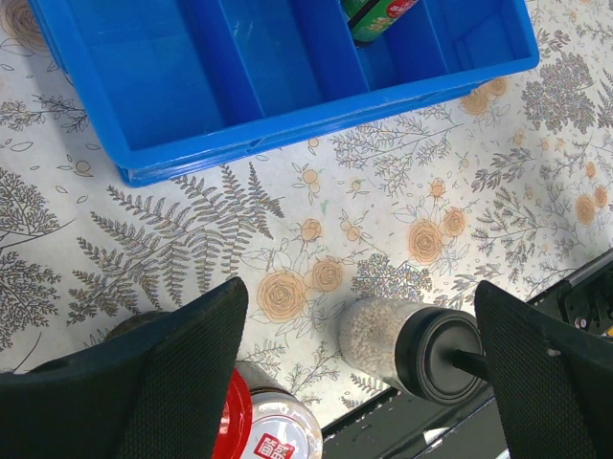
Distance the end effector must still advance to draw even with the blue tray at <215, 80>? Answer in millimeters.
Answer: Roughly 195 millimeters
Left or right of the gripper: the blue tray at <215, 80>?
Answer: Left
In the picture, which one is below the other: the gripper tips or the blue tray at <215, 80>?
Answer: The gripper tips
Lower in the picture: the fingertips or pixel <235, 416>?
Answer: Pixel <235, 416>
